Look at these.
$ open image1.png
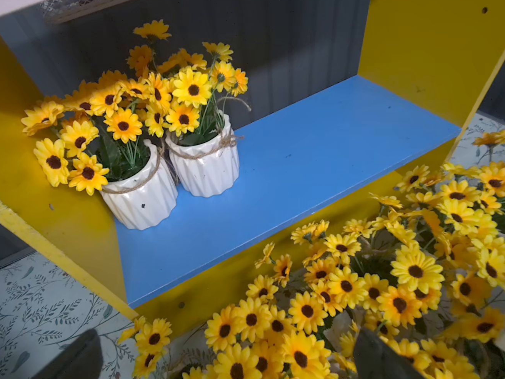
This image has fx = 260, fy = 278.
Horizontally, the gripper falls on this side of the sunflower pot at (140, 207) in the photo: right
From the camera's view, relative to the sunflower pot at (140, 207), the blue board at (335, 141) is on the right.
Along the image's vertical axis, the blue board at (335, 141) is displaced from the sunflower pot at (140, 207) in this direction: up.
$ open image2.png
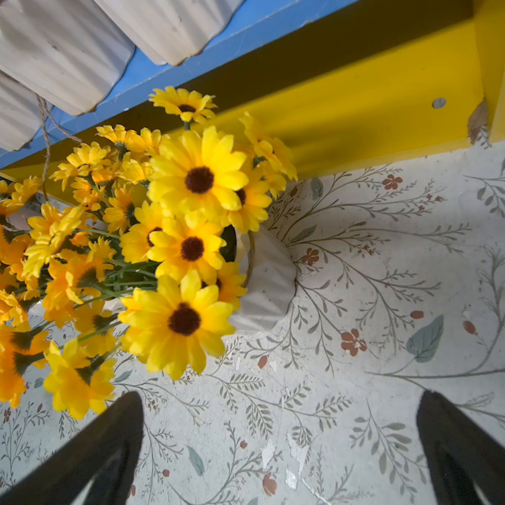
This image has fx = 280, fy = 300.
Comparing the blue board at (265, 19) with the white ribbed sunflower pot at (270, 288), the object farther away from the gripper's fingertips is the blue board.
